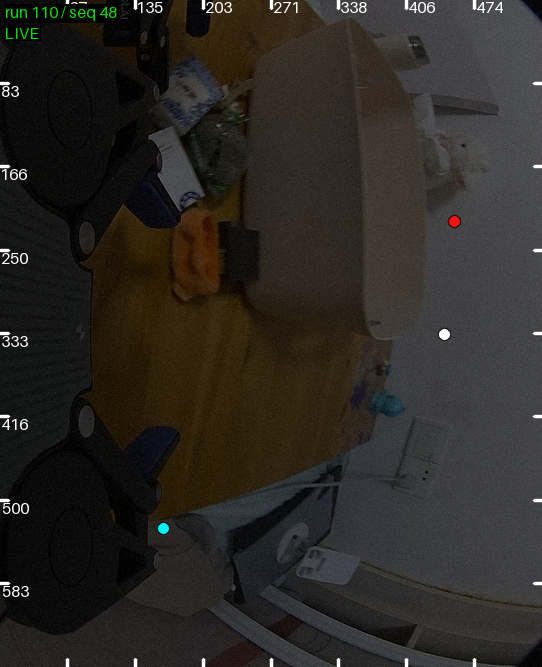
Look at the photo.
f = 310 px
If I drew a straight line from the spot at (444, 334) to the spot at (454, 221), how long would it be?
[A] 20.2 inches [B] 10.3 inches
B

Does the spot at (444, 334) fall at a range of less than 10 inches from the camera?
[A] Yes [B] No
B

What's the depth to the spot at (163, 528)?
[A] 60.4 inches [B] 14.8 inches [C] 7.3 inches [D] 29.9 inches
B

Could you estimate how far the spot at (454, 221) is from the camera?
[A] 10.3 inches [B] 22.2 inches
B

